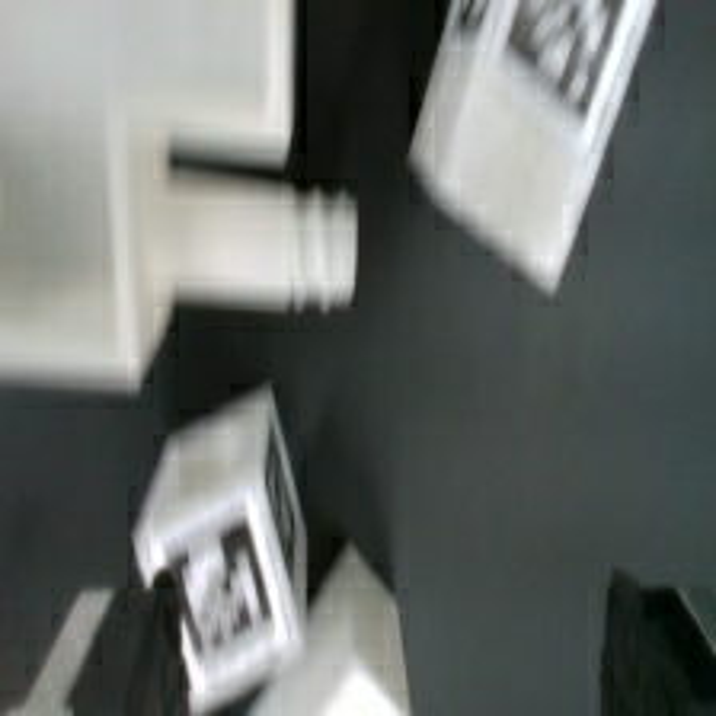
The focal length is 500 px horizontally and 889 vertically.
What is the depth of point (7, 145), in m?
0.122
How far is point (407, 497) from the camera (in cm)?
15.3
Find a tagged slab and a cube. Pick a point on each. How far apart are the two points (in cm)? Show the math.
Tagged slab: at (529, 123), depth: about 10.4 cm
Cube: at (218, 544), depth: about 11.7 cm
Difference across the image: about 8.5 cm
Depth difference = 11.7 - 10.4 = 1.3 cm
Total distance = sqrt(difference across the image^2 + depth difference^2) = sqrt(8.5^2 + 1.3^2) = 8.6 cm
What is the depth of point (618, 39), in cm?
10.2
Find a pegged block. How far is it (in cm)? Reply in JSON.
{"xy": [273, 244], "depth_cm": 11.3}
